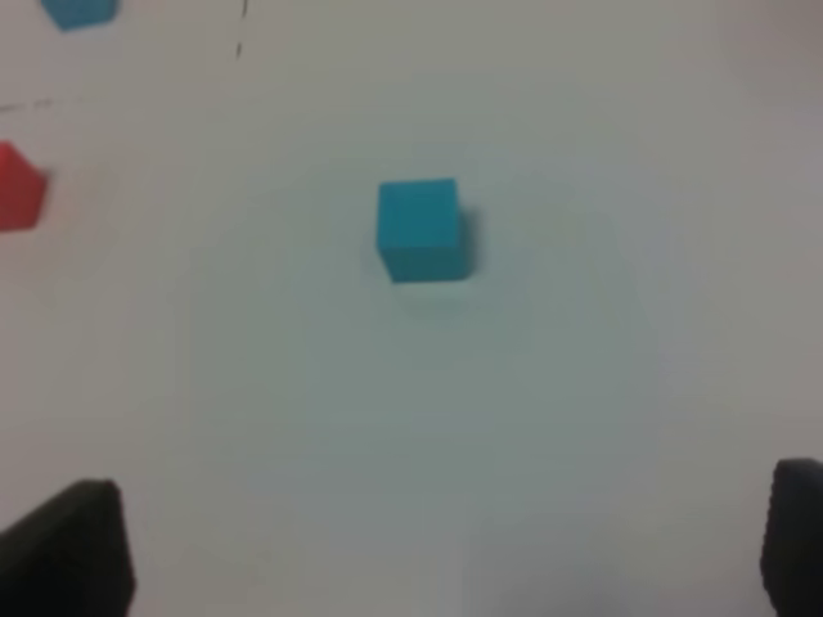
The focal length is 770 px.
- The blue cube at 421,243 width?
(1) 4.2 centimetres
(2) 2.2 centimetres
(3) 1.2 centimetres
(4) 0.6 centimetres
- (1) 4.2 centimetres
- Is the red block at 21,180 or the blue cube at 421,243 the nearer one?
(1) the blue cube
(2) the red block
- (1) the blue cube
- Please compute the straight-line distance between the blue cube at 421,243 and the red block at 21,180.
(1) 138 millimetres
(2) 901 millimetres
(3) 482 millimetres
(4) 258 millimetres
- (4) 258 millimetres
